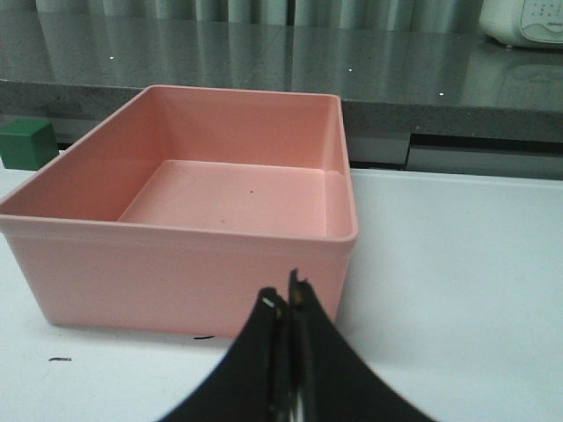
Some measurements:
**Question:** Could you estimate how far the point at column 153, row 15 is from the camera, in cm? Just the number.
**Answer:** 113.1

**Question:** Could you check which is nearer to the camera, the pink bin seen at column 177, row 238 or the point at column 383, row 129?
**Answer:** pink bin seen at column 177, row 238

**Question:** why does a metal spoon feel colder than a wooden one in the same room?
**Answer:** Metal conducts heat away from your hand faster than wood does.

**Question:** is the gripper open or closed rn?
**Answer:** It looks closed, with the fingertips nearly together.

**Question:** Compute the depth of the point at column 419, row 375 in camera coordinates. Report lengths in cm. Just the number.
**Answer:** 30.5

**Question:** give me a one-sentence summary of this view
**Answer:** An empty pink bin sits on a white surface in front of a dark stone ledge, with a green block behind it on the left, part of a pale appliance at the top right, and dark gripper tips at the bottom.

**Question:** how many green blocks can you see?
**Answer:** Just one.

